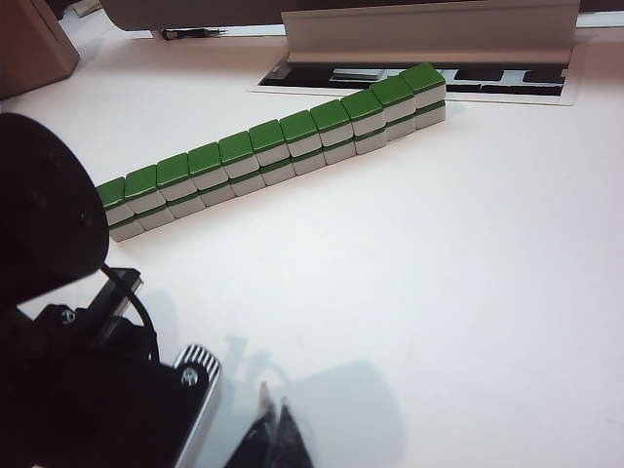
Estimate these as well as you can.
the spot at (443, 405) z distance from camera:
27.2 centimetres.
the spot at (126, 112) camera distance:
66.0 centimetres.
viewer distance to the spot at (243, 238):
41.5 centimetres.
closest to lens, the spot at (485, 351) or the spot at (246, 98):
The spot at (485, 351).
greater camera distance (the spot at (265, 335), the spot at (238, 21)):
The spot at (238, 21).
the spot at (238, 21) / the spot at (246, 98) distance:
18.8 centimetres.
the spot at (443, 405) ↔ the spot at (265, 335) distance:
13.6 centimetres.
